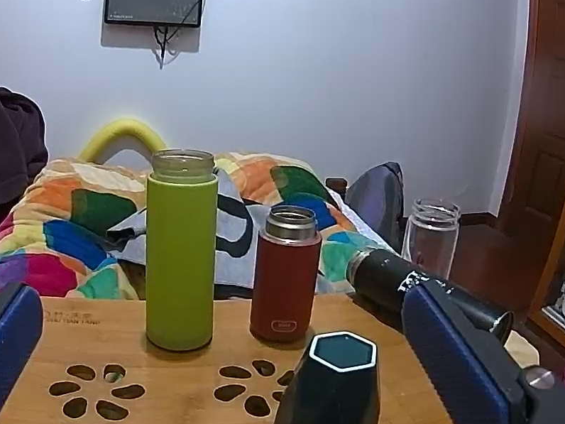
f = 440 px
- I'm curious how wide the tall lime-green bottle is. Use inches. A rough figure will do. Tell me briefly.
- Close to 2 inches.
- At what distance from the camera does the tall lime-green bottle appear in inches? A rough figure will do. Answer in a sentence.
- It's 14 inches away.
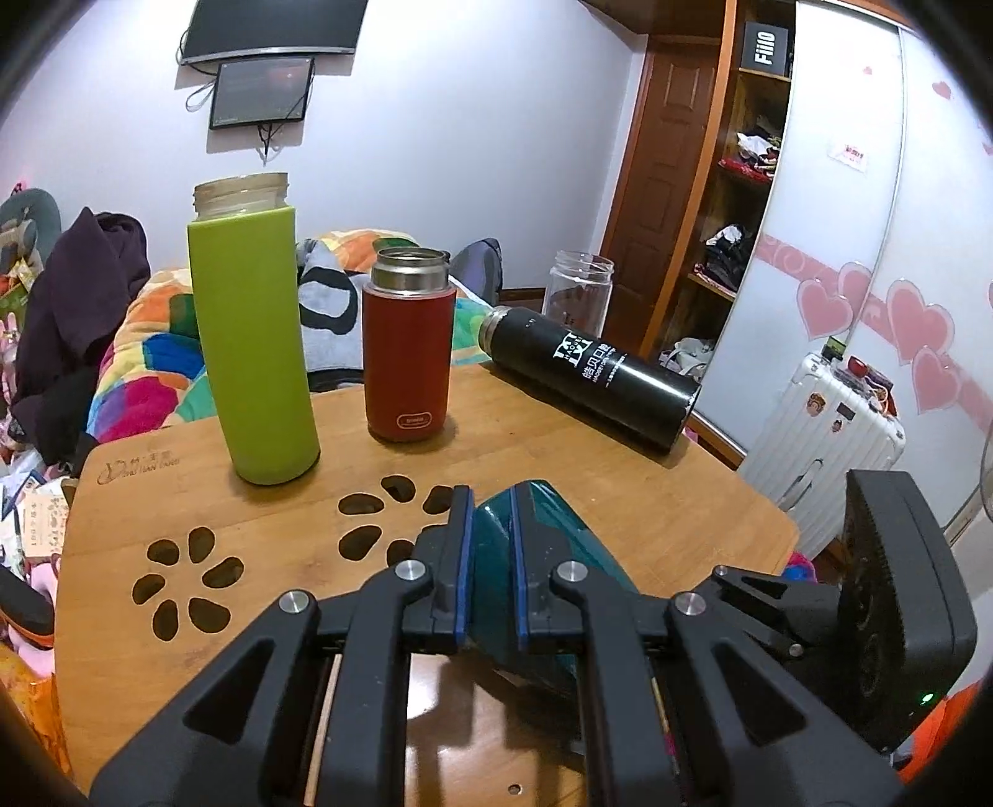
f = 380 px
- I'm curious how wide the red flask is. Use inches. A rough figure will do. Tell me briefly.
- Close to 2 inches.
- At what distance from the camera does the red flask appear in inches? A rough figure will do. Answer in a sentence.
- It's 8 inches away.
